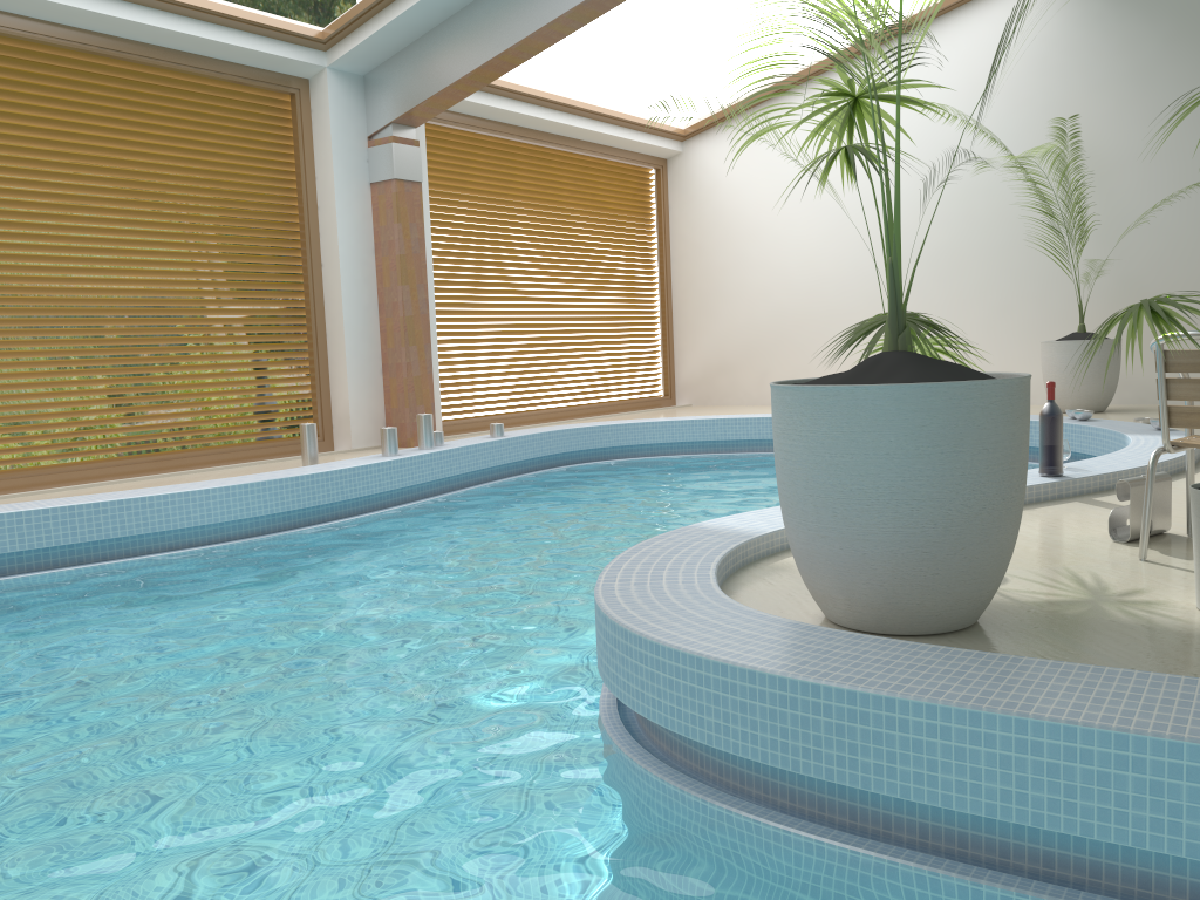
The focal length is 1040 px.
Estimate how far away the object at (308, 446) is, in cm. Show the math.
Opposite edges: (307, 422), (310, 464)
True size ~ 29.6 cm
Apparent size = sqrt((310 - 307)**2 + (464 - 422)**2) = 42 px
Depth = focal length * true size / apparent size = 1040 * 29.6 / 42 = 733.0 cm
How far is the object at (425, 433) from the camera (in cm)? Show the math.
Opposite edges: (423, 413), (426, 449)
True size ~ 26.5 cm
Apparent size = sqrt((426 - 423)**2 + (449 - 413)**2) = 36 px
Depth = focal length * true size / apparent size = 1040 * 26.5 / 36 = 765.6 cm
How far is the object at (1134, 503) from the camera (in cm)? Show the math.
Opposite edges: (1136, 476), (1136, 541)
True size ~ 23.1 cm
Apparent size = 541 - 476 = 65 px
Depth = focal length * true size / apparent size = 1040 * 23.1 / 65 = 369.6 cm
